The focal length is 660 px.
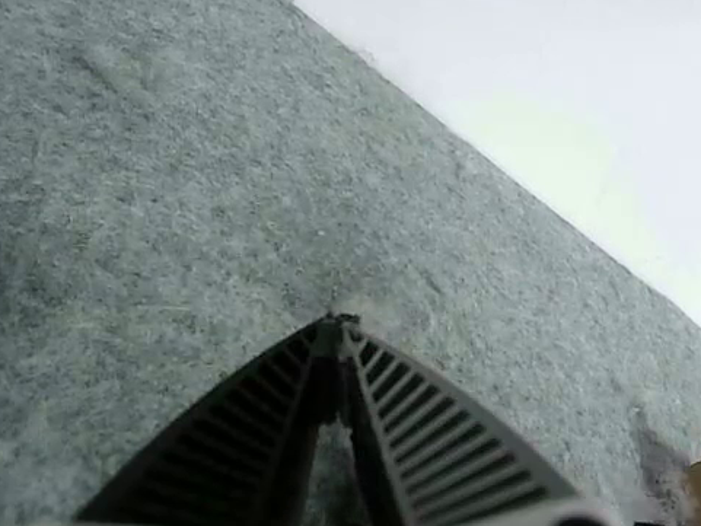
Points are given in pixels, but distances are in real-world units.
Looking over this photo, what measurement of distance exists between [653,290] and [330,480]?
40.6 centimetres

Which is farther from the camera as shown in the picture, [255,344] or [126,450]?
[255,344]

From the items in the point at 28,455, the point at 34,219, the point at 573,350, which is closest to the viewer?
the point at 28,455

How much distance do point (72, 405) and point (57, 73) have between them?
13.5 centimetres

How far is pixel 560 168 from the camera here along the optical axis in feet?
1.626

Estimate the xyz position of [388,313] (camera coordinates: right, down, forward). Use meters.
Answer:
(0.018, 0.024, 0.309)

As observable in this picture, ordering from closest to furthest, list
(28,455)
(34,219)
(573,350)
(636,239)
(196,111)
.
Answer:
(28,455) < (34,219) < (196,111) < (573,350) < (636,239)

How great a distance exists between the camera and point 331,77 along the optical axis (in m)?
0.393

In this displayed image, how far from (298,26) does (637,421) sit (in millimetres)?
317

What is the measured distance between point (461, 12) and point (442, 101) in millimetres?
64

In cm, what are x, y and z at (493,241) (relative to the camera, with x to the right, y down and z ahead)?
(9.0, -1.4, 41.2)

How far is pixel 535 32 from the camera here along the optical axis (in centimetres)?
43.2

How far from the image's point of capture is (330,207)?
1.070 feet

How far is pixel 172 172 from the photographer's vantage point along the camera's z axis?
27.3cm

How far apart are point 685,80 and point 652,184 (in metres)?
0.085

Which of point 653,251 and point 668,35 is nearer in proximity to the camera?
point 668,35

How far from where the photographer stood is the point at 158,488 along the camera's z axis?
8.7cm

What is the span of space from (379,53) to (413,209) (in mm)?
140

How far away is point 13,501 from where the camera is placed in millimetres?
175

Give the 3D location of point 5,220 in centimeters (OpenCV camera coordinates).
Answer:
(-11.0, -1.4, 21.5)

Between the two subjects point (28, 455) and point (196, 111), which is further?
point (196, 111)

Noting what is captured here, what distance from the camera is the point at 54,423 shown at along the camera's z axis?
0.629 ft

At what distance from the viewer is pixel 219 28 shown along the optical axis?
345 millimetres
